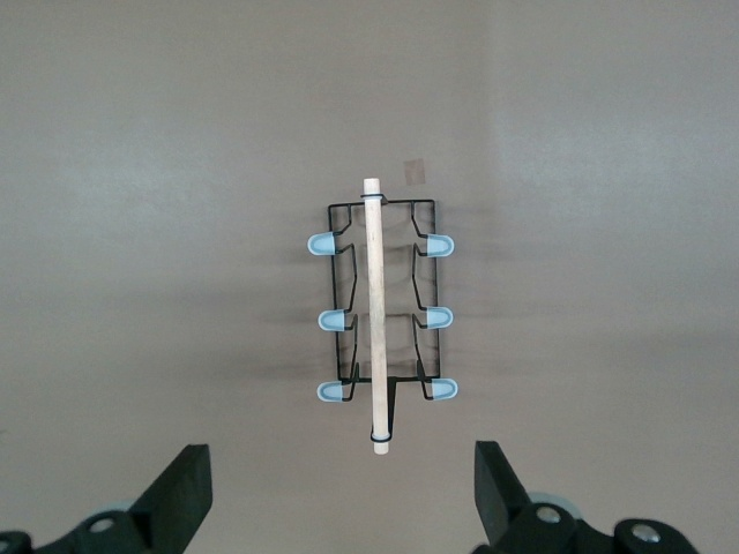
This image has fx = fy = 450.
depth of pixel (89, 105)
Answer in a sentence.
The camera depth at pixel (89, 105) is 565 mm.
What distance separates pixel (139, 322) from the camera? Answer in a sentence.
The camera's distance to pixel (139, 322) comes out to 597 mm.
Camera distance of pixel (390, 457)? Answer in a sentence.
The distance from the camera to pixel (390, 457) is 595 mm.
